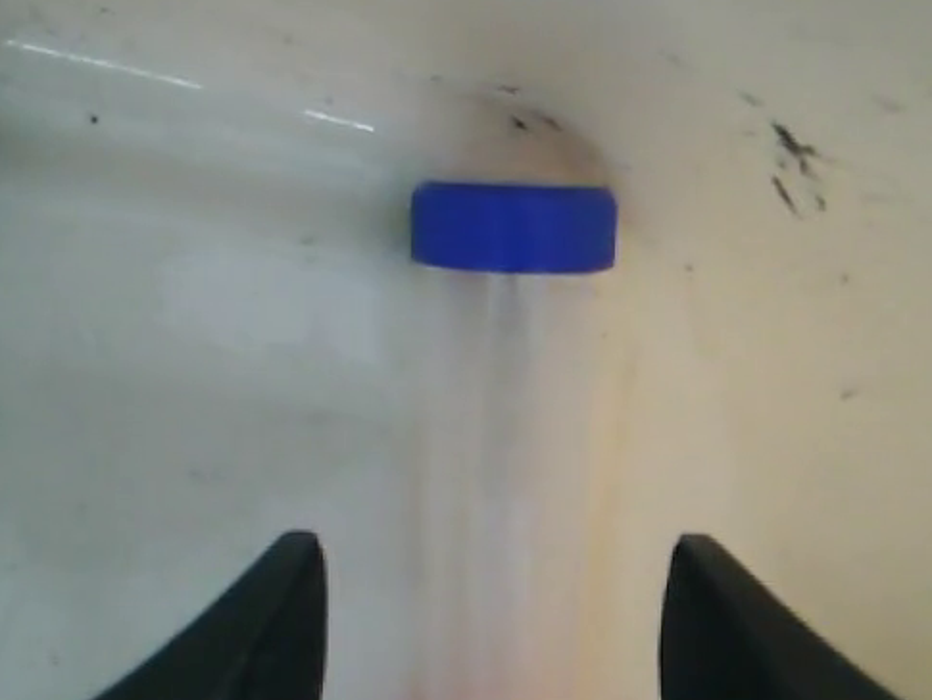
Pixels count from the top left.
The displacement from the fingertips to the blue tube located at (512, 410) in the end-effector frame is zero centimetres right, zero centimetres up and six centimetres forward.
